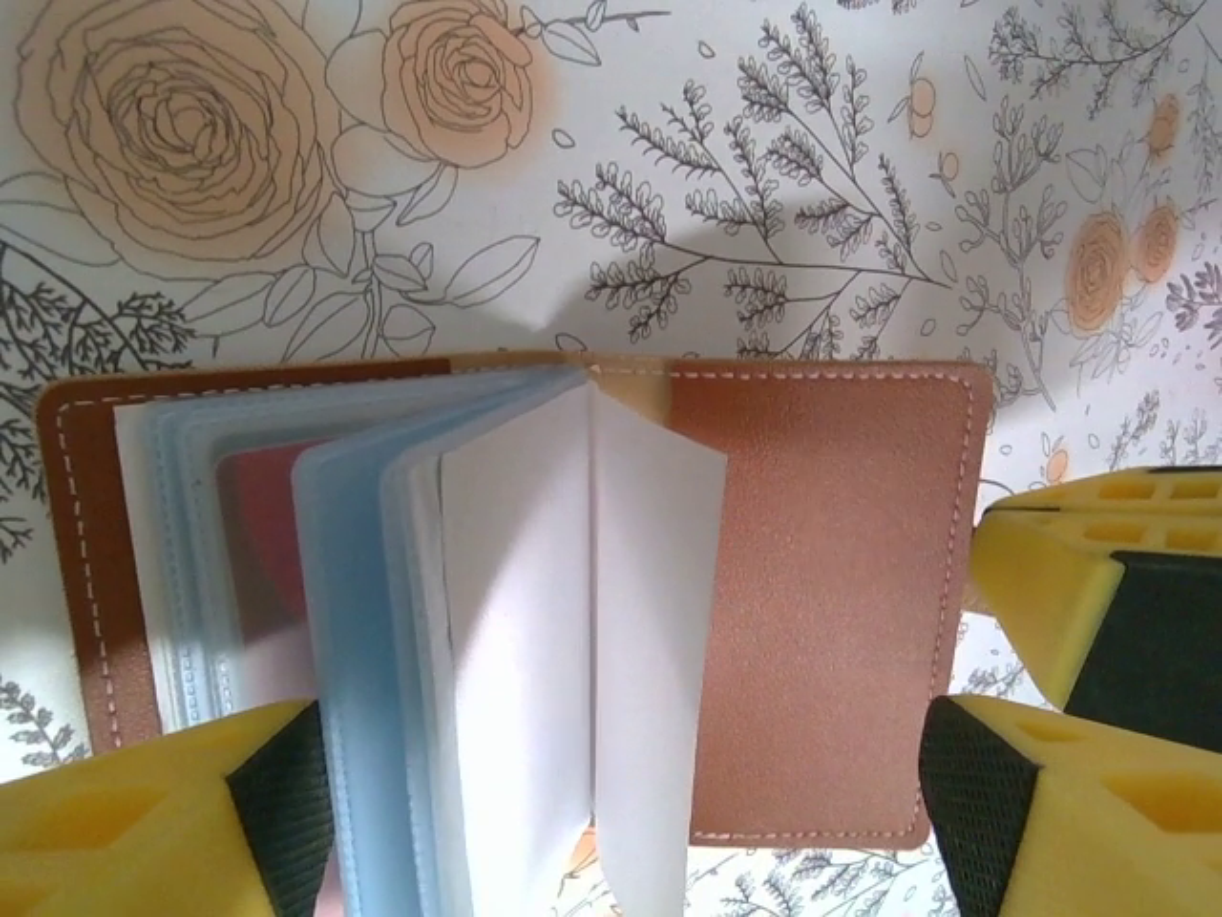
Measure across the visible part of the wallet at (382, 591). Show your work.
True size: about 14.8 cm
Edges: (66, 583), (960, 607)
Size in the image = sqrt((960 - 66)^2 + (607 - 583)^2) = 894 px
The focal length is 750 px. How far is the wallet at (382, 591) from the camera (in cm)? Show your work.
Distance = focal length * true size / size in the image = 750 * 14.8 / 894 = 12.4 cm
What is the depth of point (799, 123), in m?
0.16
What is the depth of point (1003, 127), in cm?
20.2
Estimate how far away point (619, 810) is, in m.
0.14
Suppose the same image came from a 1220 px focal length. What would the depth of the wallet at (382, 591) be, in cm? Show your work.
Distance = focal length * true size / size in the image = 1220 * 14.8 / 894 = 20.2 cm
